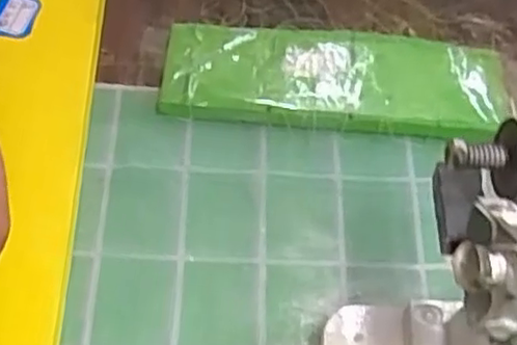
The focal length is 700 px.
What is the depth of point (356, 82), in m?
0.363
